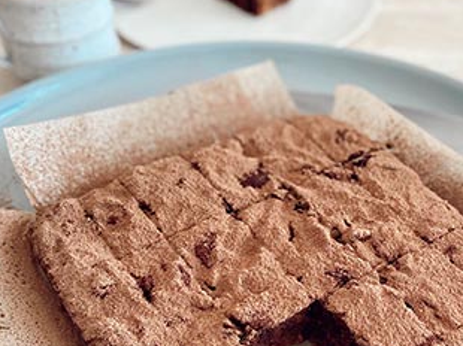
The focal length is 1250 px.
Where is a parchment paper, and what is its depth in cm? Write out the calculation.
Location: (141, 131)
Edge pixels: (18, 170), (284, 87)
Apparent size = √((284 − 18)² + (170 − 87)²) = 279 px
True size ≈ 15.8 cm
Depth = focal length × true size / apparent size = 1250 × 15.8 / 279 = 70.8 cm
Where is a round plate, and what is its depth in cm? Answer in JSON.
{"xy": [233, 23], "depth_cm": 84.1}
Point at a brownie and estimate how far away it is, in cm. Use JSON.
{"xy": [269, 291], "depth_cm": 62.6}
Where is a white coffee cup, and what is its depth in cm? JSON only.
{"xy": [42, 12], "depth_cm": 73.8}
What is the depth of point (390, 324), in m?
0.618
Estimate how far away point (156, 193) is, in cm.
66.8
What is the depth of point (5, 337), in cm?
61.4
